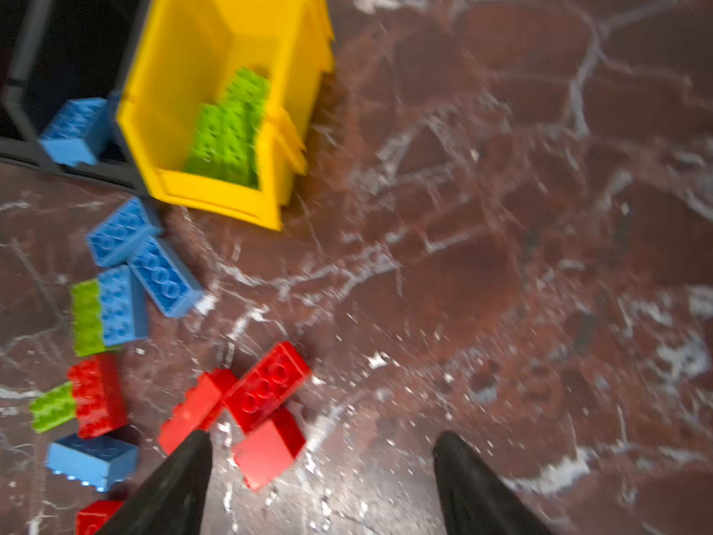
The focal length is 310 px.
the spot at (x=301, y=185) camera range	268 mm.
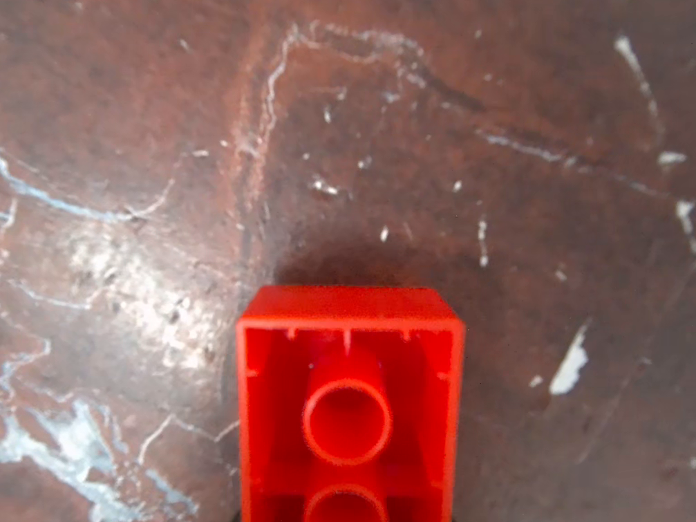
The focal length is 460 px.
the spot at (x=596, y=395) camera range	93 mm.
